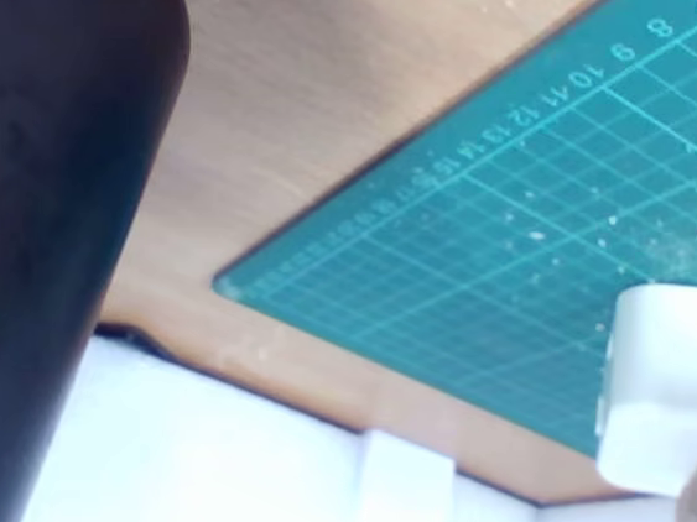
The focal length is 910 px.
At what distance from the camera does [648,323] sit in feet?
1.265

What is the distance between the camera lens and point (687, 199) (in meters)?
0.336

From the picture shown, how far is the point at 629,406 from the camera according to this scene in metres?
0.376

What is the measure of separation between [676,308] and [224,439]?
335 mm

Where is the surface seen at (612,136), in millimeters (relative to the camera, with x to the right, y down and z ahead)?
(89, -42, 315)

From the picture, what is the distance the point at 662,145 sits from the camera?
12.31 inches

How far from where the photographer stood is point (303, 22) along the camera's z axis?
303 mm

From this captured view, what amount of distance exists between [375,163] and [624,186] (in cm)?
9.5

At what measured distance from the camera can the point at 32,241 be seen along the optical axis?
0.198 metres

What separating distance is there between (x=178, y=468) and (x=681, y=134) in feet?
1.329

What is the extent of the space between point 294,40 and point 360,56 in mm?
23

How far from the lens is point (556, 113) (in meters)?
0.311

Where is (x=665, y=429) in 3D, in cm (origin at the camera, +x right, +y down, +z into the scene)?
(12.9, 6.9, 37.4)

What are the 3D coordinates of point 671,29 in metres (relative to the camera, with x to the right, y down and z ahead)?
(0.092, -0.066, 0.268)

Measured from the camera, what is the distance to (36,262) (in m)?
0.199

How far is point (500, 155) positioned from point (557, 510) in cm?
46.0

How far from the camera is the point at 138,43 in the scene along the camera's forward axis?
0.755 feet

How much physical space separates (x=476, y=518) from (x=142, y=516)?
0.857ft
